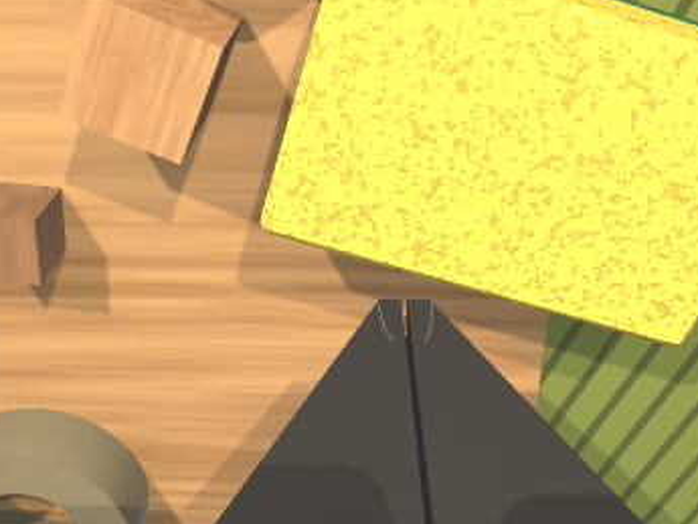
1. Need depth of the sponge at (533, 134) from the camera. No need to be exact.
153 millimeters.
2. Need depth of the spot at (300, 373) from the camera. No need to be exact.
224 millimeters.
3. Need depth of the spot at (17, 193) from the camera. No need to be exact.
193 millimeters.
